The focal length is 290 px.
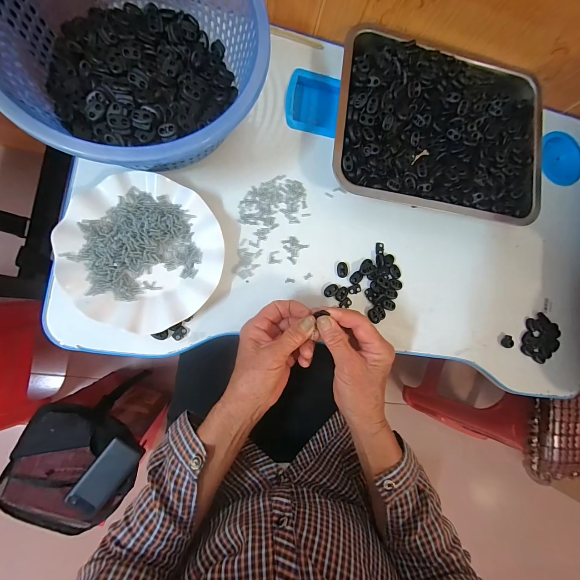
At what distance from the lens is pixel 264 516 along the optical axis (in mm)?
302

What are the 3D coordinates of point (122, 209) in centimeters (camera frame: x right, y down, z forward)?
(-20.1, -9.7, 34.5)

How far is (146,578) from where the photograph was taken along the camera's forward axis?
0.877 feet

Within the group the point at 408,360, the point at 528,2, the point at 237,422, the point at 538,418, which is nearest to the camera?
the point at 237,422

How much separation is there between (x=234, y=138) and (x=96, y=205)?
0.191m

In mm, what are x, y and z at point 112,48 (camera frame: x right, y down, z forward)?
(-207, -281, 334)

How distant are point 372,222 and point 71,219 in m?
0.385

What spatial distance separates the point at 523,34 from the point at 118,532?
2.547ft

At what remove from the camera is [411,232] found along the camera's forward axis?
1.375ft

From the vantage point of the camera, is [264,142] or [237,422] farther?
[264,142]

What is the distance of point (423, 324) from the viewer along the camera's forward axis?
42.4cm

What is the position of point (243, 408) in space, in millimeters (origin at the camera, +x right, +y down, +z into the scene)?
(-47, 122, 295)

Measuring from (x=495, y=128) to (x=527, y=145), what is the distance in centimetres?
5.3

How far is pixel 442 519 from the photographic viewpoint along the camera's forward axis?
31.6 centimetres

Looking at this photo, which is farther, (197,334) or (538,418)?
(538,418)

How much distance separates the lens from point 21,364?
76.4 cm

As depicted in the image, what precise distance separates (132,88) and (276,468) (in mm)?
472

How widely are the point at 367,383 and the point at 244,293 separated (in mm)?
188

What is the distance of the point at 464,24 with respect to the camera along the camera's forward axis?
0.380m

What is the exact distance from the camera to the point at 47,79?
0.328 metres

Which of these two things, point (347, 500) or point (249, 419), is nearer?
point (249, 419)

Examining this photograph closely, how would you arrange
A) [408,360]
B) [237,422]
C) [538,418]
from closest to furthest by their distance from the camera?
1. [237,422]
2. [538,418]
3. [408,360]

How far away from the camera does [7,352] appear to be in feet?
2.364
